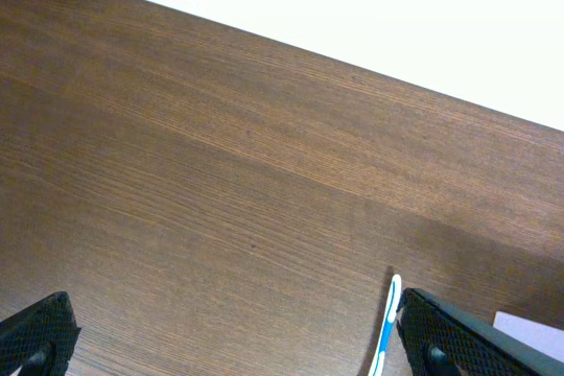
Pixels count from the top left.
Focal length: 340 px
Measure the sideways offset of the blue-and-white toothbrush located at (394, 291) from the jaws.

164 mm to the right

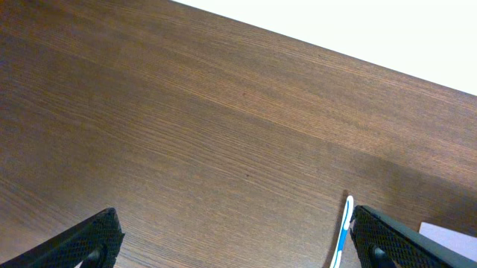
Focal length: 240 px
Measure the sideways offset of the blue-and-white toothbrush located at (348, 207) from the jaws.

164 mm to the right

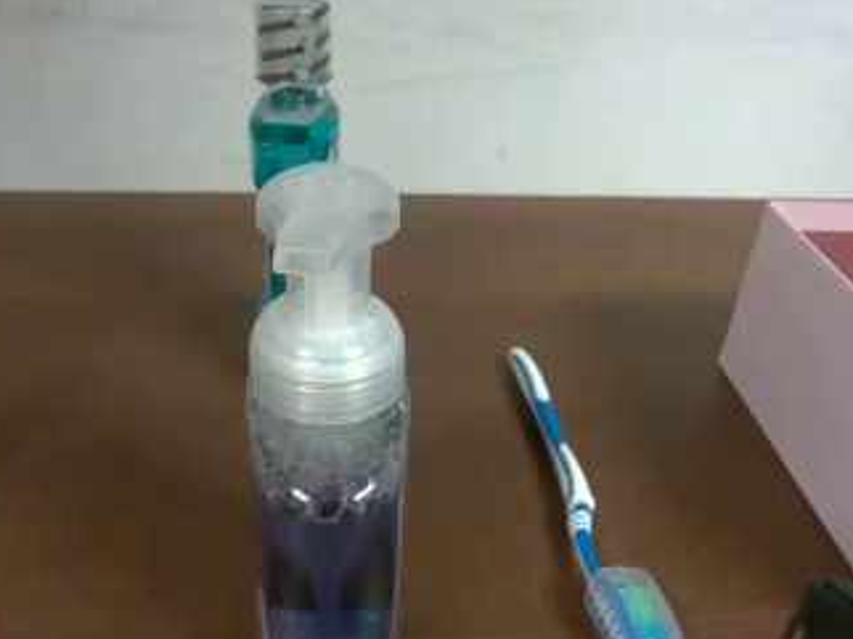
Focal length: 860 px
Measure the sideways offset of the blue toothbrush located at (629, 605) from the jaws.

83 mm to the right

